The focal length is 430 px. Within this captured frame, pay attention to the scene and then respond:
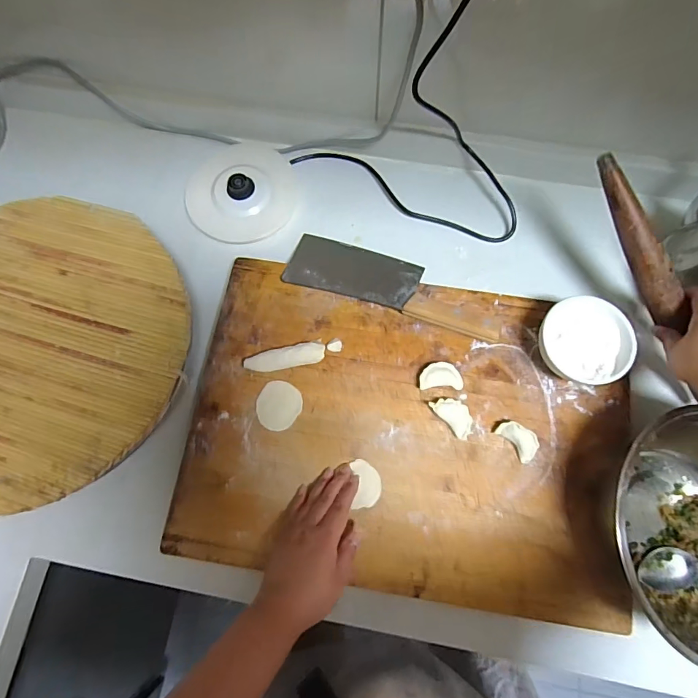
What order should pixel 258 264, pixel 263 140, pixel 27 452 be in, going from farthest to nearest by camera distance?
pixel 263 140
pixel 258 264
pixel 27 452

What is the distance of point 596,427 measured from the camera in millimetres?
502

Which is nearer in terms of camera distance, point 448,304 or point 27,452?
point 27,452

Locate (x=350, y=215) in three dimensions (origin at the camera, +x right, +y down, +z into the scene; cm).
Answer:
(0.2, -18.4, 59.6)

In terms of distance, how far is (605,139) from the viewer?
0.624 meters

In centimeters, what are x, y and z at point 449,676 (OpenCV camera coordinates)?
(11.9, 38.7, 52.0)

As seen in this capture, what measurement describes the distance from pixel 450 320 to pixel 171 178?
420 mm

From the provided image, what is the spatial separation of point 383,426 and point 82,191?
506mm

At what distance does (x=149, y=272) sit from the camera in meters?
0.463

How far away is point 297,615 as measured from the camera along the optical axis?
14.63 inches

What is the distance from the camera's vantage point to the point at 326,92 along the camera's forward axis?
0.598 metres

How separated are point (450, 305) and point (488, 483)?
20.8 centimetres

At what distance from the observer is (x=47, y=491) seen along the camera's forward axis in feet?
1.349

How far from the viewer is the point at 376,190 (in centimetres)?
60.1

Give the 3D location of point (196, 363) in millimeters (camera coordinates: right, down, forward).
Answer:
(-192, 19, 545)

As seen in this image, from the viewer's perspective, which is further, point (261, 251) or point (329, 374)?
point (261, 251)

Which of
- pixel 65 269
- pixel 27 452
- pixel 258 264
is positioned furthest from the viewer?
pixel 258 264

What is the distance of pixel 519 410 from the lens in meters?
0.504

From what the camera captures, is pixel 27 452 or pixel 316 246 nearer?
pixel 27 452

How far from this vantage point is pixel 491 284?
56.9cm

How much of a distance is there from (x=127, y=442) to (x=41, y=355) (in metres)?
0.130

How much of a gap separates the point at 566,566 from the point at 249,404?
389mm

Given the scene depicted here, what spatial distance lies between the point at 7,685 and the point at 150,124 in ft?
2.350
